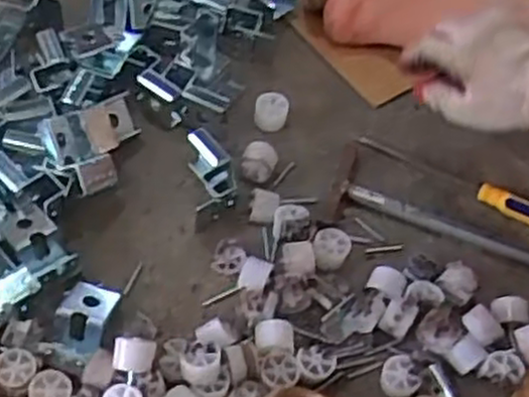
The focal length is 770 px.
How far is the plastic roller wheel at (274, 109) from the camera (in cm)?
83.2
